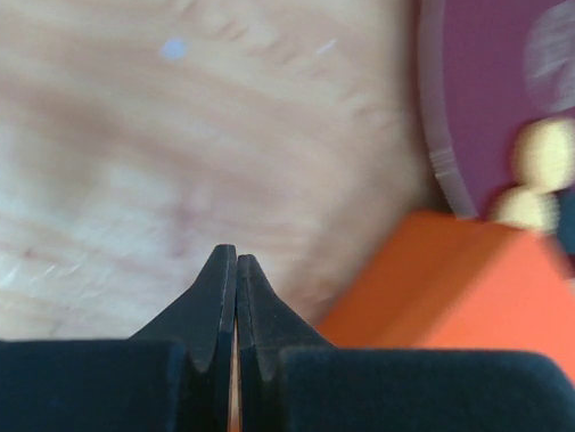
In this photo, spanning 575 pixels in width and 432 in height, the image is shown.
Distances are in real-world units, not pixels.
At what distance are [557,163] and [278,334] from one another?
1.050 ft

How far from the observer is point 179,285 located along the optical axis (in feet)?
0.765

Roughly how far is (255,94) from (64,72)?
89 millimetres

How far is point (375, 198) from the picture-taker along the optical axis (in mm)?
288

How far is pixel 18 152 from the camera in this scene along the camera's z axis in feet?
0.613

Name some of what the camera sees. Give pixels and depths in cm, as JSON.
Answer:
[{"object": "plate", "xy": [487, 38], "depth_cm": 30.9}]

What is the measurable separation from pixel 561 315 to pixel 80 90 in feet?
0.817

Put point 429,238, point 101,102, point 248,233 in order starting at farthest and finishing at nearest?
point 429,238
point 248,233
point 101,102

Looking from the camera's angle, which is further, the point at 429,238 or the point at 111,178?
the point at 429,238

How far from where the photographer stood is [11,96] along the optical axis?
182mm

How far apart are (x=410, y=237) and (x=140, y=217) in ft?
0.489

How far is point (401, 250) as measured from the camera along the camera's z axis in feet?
0.912

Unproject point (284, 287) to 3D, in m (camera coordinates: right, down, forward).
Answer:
(-0.003, 0.038, 0.265)

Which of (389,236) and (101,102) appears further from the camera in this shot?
(389,236)

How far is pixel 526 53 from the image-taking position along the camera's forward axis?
329mm

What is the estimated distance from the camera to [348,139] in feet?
0.890

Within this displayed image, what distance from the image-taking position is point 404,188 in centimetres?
29.8

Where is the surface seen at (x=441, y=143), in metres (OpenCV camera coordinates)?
(0.090, -0.043, 0.300)
